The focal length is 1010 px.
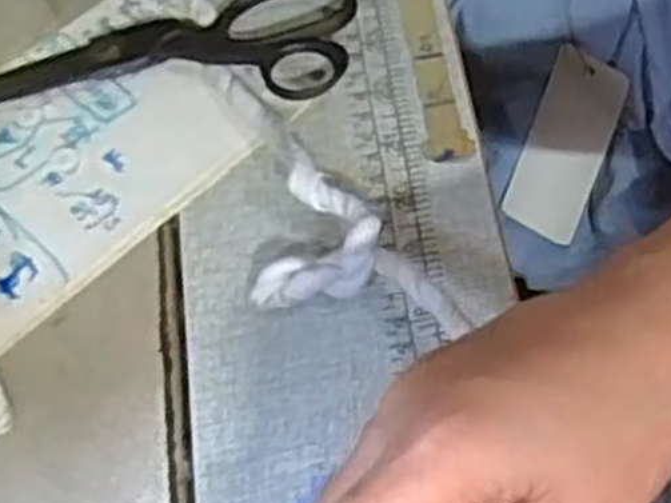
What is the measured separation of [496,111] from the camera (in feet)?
1.931

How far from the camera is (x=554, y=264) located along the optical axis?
23.99 inches

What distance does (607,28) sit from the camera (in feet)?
1.753

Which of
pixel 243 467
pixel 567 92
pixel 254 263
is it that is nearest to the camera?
pixel 243 467

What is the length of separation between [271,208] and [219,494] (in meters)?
0.104

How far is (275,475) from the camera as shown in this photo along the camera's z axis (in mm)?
334

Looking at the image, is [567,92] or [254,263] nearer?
[254,263]

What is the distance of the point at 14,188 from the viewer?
0.406 metres

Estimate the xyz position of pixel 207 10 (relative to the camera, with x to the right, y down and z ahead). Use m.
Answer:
(-0.047, -0.097, 0.425)

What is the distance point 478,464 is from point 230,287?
167mm

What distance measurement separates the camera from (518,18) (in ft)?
1.815

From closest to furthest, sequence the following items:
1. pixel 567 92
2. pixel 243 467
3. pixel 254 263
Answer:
pixel 243 467, pixel 254 263, pixel 567 92

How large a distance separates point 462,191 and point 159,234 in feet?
0.359

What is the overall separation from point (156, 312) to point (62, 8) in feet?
0.494

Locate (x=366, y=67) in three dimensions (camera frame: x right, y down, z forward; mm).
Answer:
(15, -74, 411)

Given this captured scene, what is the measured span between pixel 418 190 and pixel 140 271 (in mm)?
101

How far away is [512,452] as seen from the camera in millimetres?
222

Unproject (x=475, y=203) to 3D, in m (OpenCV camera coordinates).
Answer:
(0.053, -0.018, 0.370)

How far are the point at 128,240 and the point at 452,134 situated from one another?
122mm

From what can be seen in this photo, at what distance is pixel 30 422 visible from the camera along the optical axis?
1.173 ft

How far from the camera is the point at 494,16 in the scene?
0.559 metres
